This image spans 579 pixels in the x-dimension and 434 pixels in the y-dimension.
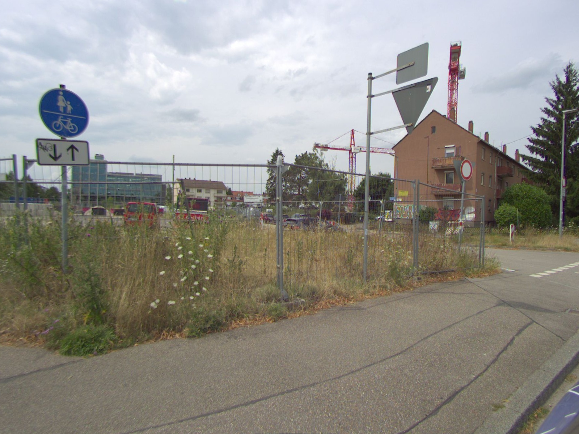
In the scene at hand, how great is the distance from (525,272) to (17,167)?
11634 mm

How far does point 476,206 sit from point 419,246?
1378 inches

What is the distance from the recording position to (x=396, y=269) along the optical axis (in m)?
6.73

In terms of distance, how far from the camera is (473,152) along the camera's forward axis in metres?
37.9

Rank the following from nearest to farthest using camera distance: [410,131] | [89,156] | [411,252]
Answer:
[89,156] < [410,131] < [411,252]

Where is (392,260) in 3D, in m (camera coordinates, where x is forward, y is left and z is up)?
(6.67, -1.91, -0.78)

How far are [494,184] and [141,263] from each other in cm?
4661

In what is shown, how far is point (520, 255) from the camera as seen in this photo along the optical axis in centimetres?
1485

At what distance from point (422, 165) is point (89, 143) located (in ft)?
135

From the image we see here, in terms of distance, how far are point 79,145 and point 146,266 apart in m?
1.85

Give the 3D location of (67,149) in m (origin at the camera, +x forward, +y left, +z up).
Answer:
(4.66, 2.88, 0.84)

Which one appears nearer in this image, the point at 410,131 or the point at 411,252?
the point at 410,131

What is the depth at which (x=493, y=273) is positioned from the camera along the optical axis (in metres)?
8.66

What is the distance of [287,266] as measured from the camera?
259 inches

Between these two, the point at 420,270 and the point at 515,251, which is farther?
the point at 515,251

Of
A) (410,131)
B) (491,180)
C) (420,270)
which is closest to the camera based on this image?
(410,131)

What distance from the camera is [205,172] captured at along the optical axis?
4905 millimetres

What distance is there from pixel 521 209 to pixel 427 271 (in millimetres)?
37365

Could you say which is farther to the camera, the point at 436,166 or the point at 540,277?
the point at 436,166

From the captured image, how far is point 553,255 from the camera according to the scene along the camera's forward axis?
605 inches

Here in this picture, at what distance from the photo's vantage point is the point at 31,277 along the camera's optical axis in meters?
4.06

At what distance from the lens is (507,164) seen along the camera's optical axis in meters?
43.8

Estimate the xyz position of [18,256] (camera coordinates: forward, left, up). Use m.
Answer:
(3.79, 2.84, -0.40)
